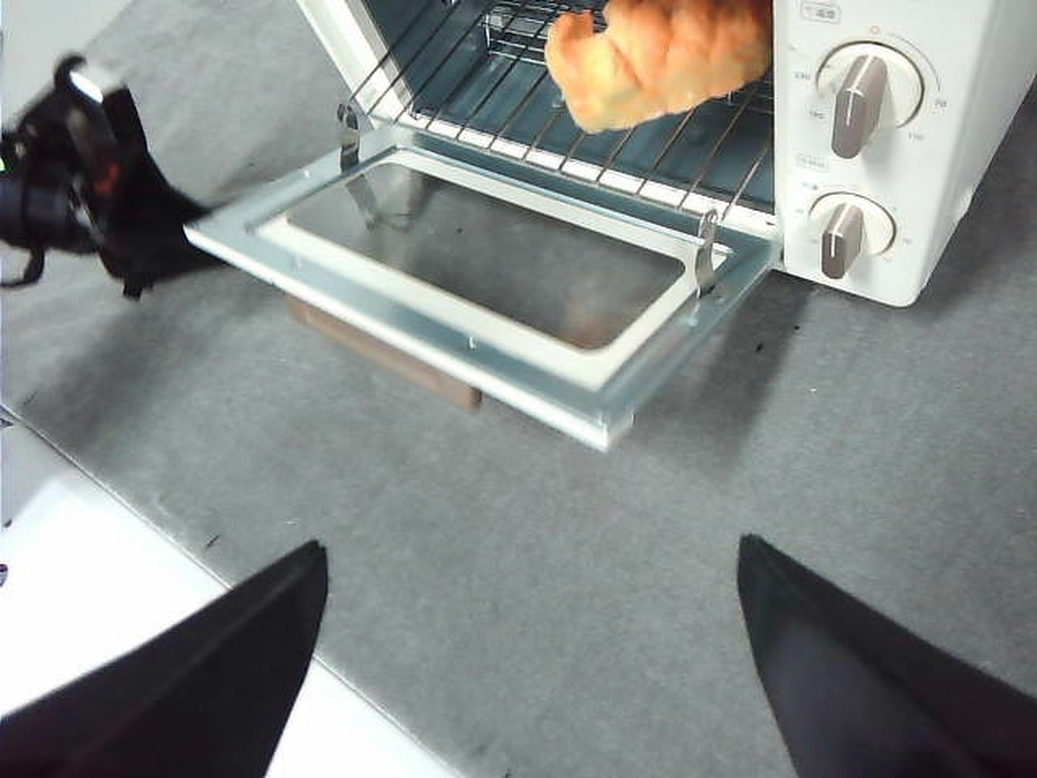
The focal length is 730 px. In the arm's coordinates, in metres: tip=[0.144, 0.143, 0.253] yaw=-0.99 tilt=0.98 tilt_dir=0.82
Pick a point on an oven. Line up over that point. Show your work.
Oven: at (940, 180)
Spot straight below the gripper: (710, 740)
Offset right in the image ≈ 0.122 m
Offset up in the image ≈ 0.177 m
Image right, in the arm's axes = (cos(yaw), sin(yaw)) = (cos(-0.99), sin(-0.99)) = (0.549, -0.836)
Image up, in the arm's axes = (-sin(yaw), cos(yaw)) = (0.836, 0.549)
Move = offset right × image right + offset up × image up = 0.122 × (0.549, -0.836) + 0.177 × (0.836, 0.549) = (0.215, -0.005) m
New position = tip + move = (0.144, 0.143) + (0.215, -0.005) = (0.359, 0.138) m
Distance to move = √(0.215² + (-0.005)²) = 0.215 m
Lined up before the move (within 0.02 m)? 0.215 ≥ 0.02, so no
